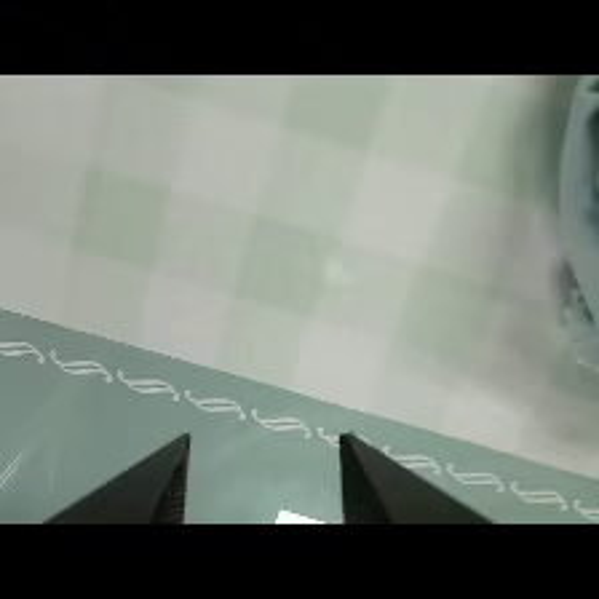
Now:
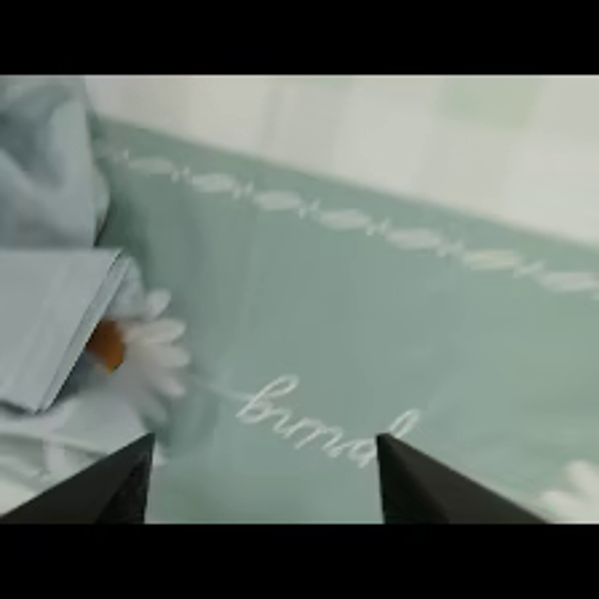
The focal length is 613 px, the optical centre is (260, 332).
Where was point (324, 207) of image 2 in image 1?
[131, 376]
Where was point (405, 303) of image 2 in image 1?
[211, 457]
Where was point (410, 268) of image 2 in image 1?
[214, 428]
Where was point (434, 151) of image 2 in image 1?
[227, 330]
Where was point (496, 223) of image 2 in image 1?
[283, 391]
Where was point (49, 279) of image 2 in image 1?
out of view
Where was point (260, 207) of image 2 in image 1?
[67, 375]
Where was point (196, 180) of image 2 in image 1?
out of view
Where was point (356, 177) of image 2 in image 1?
[159, 351]
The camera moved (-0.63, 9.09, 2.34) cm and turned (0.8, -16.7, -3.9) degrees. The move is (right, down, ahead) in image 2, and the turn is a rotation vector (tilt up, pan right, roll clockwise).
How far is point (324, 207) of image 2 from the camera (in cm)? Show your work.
Match in image 1: (131, 376)
Lens distortion: small
Corrected for the turn = (131, 376) rotated by (-0.8, 16.7, 3.9) degrees = (309, 381)
Parallax in y = 381 - 207 = 174 px
Pixels from centre = 381 - 332 = 49 px
Depth = (focal length * move down - pixels from centre * move ahead) / parallax = (613 * 9.09 - 49 * 2.34) / 174 = (5572.17 - 114.66) / 174 = 5457.51 / 174 = 31.4 cm
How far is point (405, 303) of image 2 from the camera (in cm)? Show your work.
Match in image 1: (211, 457)
Lens distortion: small
Corrected for the turn = (211, 457) rotated by (-0.8, 16.7, 3.9) degrees = (383, 471)
Parallax in y = 471 - 303 = 168 px
Pixels from centre = 471 - 332 = 139 px
Depth = (focal length * move down - pixels from centre * move ahead) / parallax = (613 * 9.09 - 139 * 2.34) / 168 = (5572.17 - 325.26) / 168 = 5246.91 / 168 = 31.2 cm
